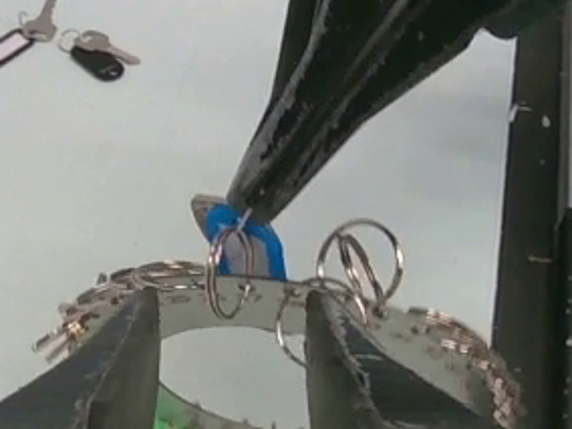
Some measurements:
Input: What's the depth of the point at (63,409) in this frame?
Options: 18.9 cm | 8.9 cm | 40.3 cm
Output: 8.9 cm
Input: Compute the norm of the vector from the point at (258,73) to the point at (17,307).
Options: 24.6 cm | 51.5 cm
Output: 24.6 cm
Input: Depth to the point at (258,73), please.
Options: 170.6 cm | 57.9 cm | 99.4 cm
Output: 57.9 cm
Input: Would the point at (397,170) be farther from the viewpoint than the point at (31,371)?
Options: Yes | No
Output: Yes
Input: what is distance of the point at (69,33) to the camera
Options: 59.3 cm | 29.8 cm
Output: 59.3 cm
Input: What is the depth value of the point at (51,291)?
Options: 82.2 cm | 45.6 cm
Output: 45.6 cm
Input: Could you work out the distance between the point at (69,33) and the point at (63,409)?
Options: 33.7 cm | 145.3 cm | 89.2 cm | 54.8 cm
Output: 54.8 cm
